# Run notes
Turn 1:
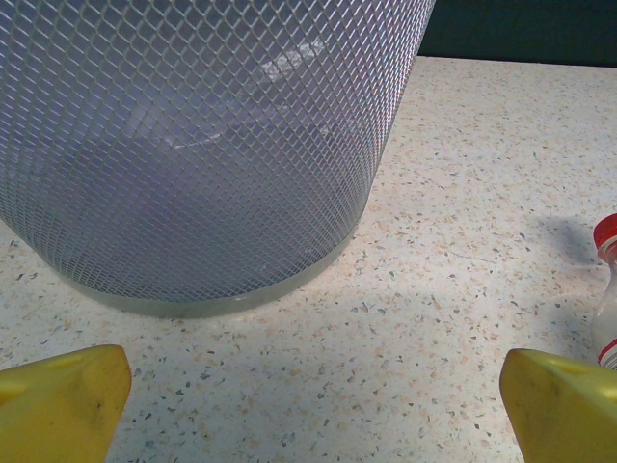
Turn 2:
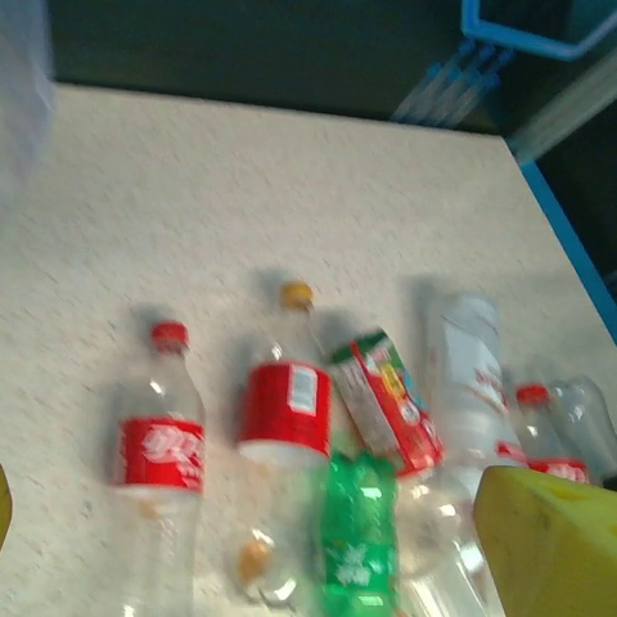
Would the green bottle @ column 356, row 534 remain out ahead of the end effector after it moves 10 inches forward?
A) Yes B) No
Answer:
B) No
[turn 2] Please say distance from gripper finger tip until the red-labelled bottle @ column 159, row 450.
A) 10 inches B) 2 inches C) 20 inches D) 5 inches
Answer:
A) 10 inches
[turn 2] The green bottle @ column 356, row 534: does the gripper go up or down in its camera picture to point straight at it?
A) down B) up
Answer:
A) down
